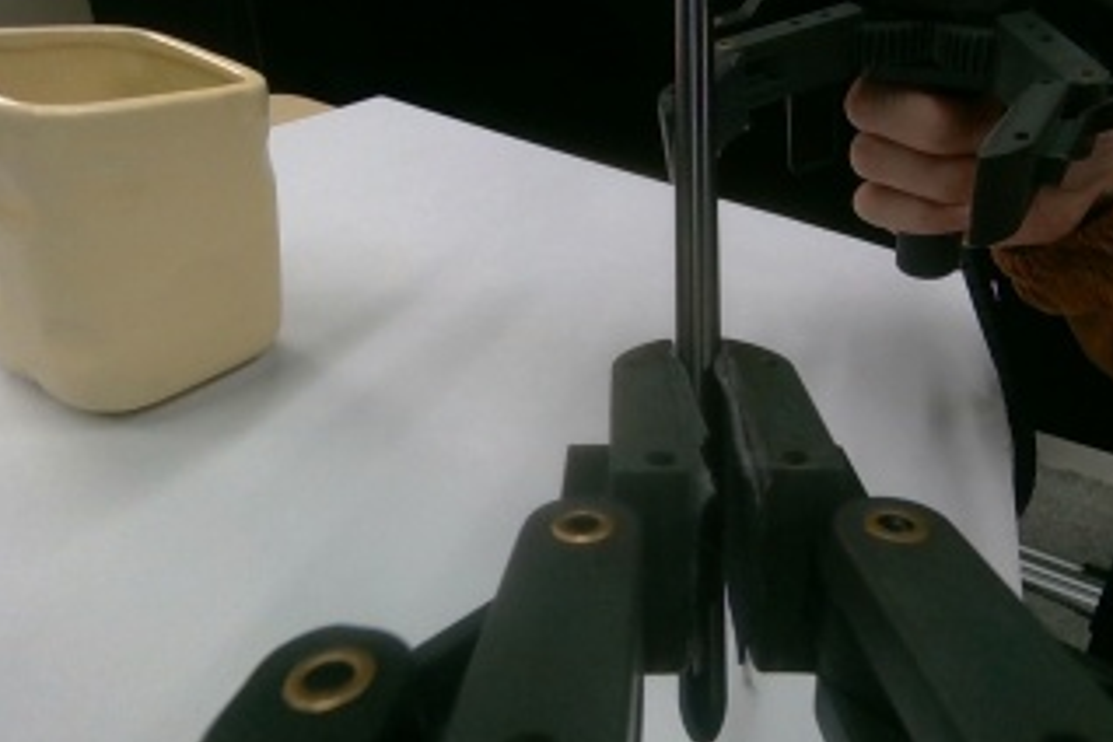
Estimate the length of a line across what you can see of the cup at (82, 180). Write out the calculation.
Actual size ≈ 13.7 cm
Edges: (70, 25), (101, 412)
Apparent size = √((101 - 70)² + (412 - 25)²) = 388 px
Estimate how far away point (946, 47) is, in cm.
21.8
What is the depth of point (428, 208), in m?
0.457
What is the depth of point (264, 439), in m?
0.269
